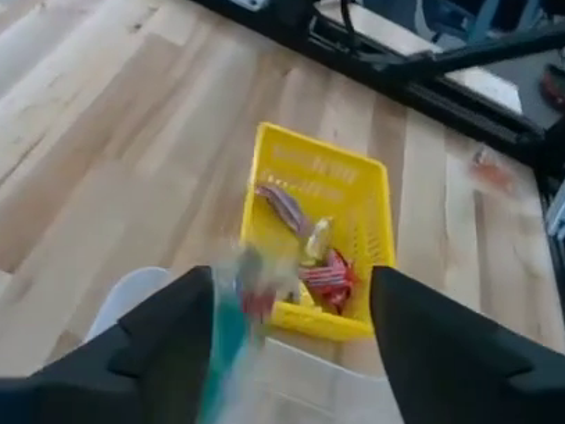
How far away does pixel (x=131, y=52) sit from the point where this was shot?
42.4 cm
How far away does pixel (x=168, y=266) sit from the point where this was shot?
31.7 cm
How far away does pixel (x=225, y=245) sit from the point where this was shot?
34.5 cm
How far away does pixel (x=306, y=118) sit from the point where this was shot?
46.7 cm
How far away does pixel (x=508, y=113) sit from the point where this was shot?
58.8 cm
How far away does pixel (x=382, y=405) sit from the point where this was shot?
32.1 cm
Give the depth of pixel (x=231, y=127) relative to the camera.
41.9 cm
